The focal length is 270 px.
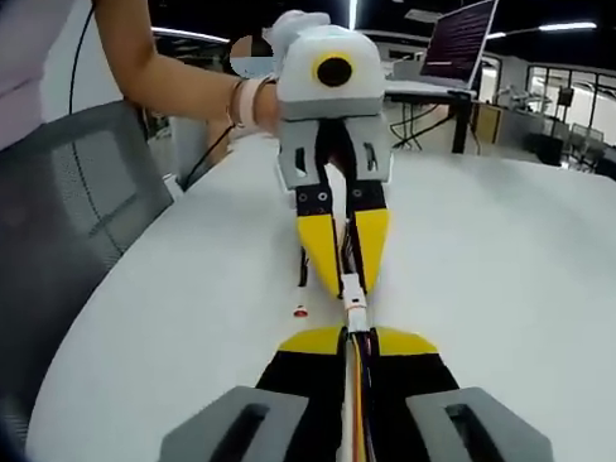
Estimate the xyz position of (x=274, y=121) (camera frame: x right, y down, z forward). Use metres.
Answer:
(-0.034, -0.100, 0.232)

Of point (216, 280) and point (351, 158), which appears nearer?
point (351, 158)

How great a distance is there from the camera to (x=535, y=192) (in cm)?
34.9

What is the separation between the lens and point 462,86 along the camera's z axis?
418 mm

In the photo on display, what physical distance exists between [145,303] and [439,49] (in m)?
0.816

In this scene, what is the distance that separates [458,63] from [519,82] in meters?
5.993

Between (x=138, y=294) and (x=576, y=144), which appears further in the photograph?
(x=576, y=144)

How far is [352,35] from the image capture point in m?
0.135

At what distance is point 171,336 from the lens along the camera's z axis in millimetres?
165

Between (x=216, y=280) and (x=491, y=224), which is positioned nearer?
(x=216, y=280)

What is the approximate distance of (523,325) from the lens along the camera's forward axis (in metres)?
0.145

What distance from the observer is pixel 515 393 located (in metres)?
0.103

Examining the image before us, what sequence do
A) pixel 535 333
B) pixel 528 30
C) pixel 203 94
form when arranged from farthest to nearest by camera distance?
pixel 528 30 → pixel 203 94 → pixel 535 333

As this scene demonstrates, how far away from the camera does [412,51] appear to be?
444.2cm

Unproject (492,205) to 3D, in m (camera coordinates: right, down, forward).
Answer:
(0.262, -0.034, 0.312)

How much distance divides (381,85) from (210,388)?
22.8 centimetres

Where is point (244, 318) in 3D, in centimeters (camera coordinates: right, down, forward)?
(-4.8, 6.3, 18.2)

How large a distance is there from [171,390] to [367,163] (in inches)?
7.81

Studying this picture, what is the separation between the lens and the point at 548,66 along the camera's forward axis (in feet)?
10.000

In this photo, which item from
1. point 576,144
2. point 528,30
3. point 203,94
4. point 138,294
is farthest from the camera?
point 576,144

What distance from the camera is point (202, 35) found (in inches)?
158.42

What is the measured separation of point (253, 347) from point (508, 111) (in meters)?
5.320

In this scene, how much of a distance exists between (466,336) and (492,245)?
13.4cm
